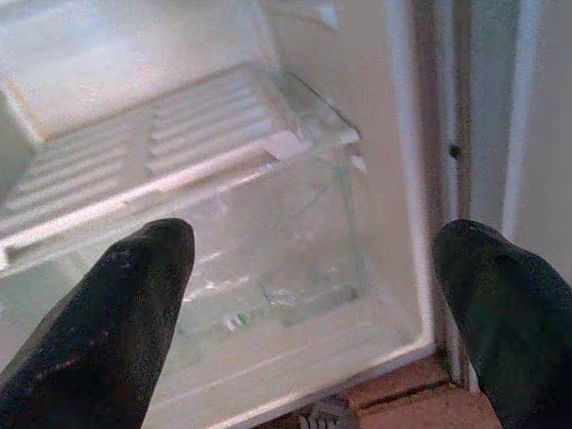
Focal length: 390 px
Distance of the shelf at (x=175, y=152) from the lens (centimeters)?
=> 33.3 centimeters
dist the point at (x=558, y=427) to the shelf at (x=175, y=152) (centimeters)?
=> 31.8 centimeters
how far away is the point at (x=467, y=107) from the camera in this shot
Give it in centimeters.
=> 21.0 centimeters
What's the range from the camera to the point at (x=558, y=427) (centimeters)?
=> 6.1 centimeters
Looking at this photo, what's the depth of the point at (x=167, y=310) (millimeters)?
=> 80 millimeters
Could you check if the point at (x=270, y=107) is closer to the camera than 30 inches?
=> yes
